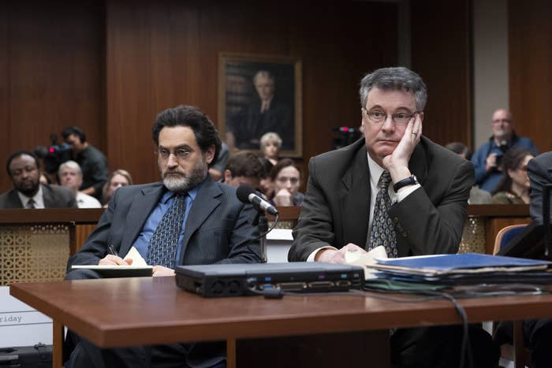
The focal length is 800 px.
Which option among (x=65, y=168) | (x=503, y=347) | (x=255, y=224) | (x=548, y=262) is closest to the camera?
(x=548, y=262)

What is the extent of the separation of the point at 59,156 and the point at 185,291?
730cm

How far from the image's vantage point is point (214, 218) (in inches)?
121

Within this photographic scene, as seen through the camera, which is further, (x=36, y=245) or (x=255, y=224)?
(x=36, y=245)

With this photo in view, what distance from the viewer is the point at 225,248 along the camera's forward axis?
3061mm

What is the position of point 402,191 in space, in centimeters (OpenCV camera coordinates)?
(38, 2, 239)

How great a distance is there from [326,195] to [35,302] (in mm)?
1150

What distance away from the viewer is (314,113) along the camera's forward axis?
11414 millimetres

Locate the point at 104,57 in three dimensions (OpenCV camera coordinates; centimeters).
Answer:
(-225, -166, 1051)

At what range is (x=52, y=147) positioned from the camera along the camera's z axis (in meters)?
8.56

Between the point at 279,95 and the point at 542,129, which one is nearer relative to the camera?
the point at 542,129

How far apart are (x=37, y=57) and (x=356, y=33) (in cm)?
449

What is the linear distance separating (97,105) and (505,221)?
7.42 m

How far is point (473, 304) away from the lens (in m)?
1.51

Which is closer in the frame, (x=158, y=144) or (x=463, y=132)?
(x=158, y=144)

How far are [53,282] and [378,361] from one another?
858mm

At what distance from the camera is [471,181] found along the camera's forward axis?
8.56ft

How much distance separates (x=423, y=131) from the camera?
36.9 feet

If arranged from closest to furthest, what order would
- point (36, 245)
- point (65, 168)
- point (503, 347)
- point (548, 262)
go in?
point (548, 262), point (503, 347), point (36, 245), point (65, 168)

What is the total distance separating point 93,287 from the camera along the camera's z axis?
190 cm

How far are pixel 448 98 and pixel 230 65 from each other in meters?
2.94

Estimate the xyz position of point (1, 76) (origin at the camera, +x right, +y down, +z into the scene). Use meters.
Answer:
(-3.49, -1.37, 10.22)

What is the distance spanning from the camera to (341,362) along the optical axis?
5.80 ft
